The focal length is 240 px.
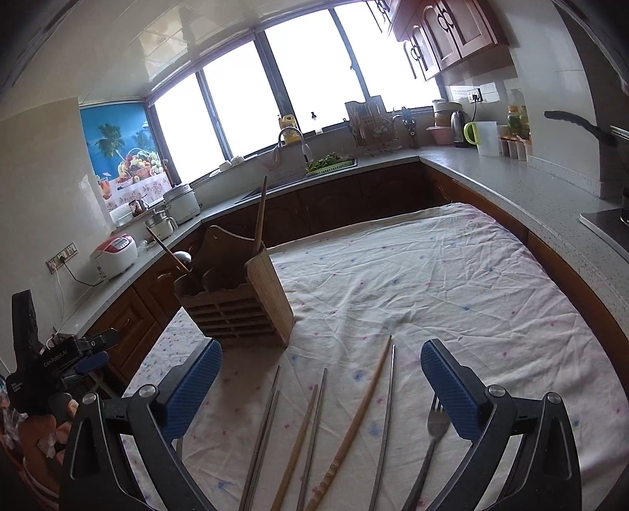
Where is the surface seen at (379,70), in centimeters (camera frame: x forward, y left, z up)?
(140.5, -47.4, 159.6)

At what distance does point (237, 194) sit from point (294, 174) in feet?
1.820

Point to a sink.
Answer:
(299, 173)

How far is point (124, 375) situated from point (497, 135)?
6.453ft

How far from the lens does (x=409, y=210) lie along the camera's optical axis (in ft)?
4.192

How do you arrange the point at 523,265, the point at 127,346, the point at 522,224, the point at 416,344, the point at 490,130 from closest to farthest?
the point at 416,344 → the point at 523,265 → the point at 522,224 → the point at 490,130 → the point at 127,346

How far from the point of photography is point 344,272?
18.31 inches

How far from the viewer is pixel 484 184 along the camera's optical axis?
51.3 cm

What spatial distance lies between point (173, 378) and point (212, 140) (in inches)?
94.95

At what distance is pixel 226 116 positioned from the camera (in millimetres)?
1775

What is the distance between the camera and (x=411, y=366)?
249 mm

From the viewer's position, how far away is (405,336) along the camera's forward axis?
0.289m

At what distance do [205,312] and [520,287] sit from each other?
47.3cm

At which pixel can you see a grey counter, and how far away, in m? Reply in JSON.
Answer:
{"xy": [511, 185], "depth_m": 0.461}

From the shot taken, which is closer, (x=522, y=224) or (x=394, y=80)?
(x=522, y=224)

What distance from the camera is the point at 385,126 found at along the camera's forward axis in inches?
53.18

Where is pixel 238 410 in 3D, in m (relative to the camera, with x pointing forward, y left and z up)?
(0.259, 0.103, -0.180)

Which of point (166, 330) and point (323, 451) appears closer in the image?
point (323, 451)

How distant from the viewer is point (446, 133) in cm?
119.0

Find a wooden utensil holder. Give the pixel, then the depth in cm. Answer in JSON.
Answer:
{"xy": [236, 303], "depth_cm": 30.8}
